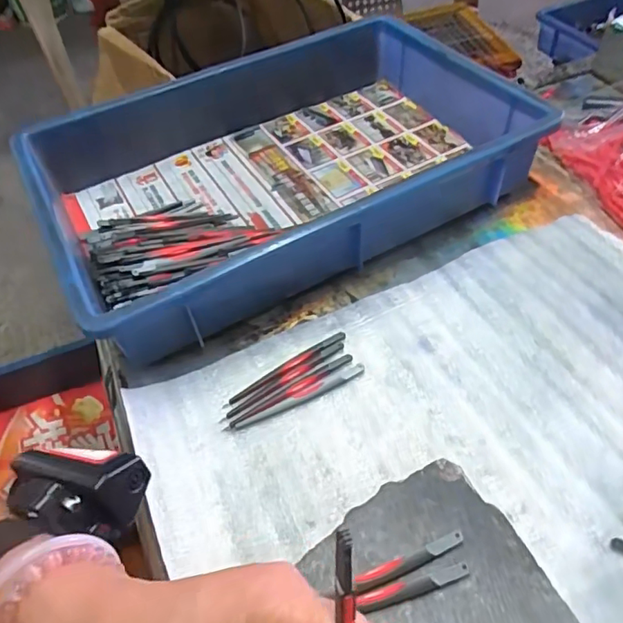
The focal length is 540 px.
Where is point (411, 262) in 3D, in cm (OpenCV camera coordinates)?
(8.9, -4.3, 48.0)

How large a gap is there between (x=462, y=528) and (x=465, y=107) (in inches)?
17.81

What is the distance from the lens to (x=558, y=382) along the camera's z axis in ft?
1.260

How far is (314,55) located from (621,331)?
0.441 meters

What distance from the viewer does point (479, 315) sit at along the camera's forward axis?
433 mm

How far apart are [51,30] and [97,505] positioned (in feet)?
2.540

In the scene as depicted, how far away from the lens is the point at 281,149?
23.57 inches

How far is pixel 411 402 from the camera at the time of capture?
0.387 meters

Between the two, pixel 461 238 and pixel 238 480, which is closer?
pixel 238 480

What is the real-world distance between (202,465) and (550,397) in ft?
0.810

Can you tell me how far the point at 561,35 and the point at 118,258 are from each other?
107.0cm

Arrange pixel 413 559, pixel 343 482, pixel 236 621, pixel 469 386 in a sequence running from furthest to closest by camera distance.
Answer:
pixel 469 386
pixel 343 482
pixel 413 559
pixel 236 621

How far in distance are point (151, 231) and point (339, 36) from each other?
342 mm

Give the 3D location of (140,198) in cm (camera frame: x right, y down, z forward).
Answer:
(-17.8, -11.8, 57.2)

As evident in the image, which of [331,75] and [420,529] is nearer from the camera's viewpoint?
[420,529]

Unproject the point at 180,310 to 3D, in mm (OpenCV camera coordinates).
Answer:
(-93, -1, 388)

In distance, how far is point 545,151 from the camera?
570 mm

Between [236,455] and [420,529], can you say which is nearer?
[420,529]

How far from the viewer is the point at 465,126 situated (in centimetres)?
58.7

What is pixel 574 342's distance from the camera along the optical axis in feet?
1.342

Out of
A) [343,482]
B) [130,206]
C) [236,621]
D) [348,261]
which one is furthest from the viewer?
[130,206]

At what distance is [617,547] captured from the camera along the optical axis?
0.310 m

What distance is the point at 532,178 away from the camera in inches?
21.33
